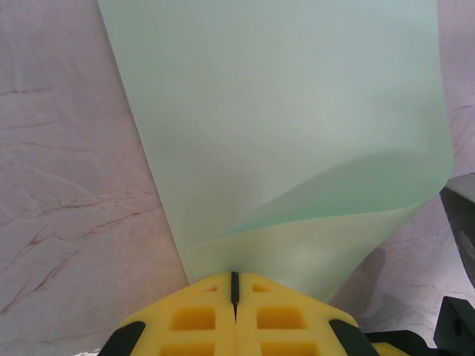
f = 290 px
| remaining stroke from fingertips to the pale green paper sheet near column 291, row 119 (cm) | 1.5 |
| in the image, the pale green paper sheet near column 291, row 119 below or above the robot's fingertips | above |
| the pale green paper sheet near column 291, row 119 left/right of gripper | right |
